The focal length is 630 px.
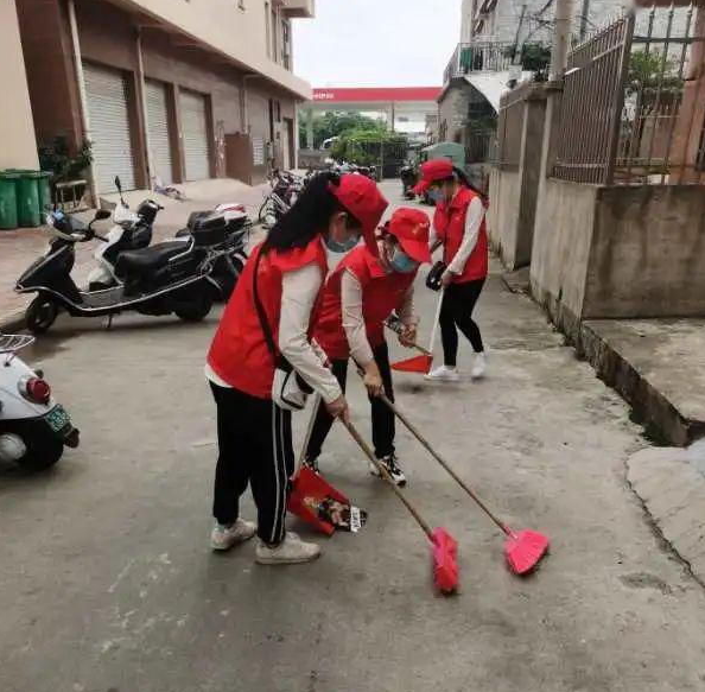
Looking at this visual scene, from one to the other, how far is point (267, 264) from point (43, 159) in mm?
10484

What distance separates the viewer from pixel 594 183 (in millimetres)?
5111

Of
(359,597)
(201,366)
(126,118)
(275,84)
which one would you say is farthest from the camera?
(275,84)

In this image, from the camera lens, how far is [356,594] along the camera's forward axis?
238 centimetres

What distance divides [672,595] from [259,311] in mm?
1850

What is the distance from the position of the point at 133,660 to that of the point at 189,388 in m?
2.57

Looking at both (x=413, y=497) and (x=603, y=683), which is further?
(x=413, y=497)

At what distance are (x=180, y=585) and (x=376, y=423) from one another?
121cm

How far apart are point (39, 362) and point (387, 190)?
73.0 ft

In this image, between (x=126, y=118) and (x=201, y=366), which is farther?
(x=126, y=118)

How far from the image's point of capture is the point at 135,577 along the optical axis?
2.46 m

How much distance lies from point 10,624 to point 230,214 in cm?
504

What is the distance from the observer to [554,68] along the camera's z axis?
754 cm

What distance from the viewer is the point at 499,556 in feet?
8.53

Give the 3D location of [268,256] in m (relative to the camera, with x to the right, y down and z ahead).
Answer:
(-0.28, -0.30, 2.11)

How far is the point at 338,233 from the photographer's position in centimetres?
213

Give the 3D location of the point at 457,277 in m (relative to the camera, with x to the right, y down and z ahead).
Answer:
(0.73, -0.48, 4.35)

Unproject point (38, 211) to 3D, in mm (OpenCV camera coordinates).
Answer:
(-4831, -2064, 9707)

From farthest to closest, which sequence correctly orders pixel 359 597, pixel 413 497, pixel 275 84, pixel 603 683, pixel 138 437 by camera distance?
pixel 275 84 > pixel 138 437 > pixel 413 497 > pixel 359 597 > pixel 603 683

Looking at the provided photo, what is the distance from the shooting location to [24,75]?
9641mm

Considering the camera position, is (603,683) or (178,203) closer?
(603,683)

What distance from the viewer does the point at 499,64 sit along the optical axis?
22340 mm

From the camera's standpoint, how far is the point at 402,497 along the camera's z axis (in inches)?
99.5
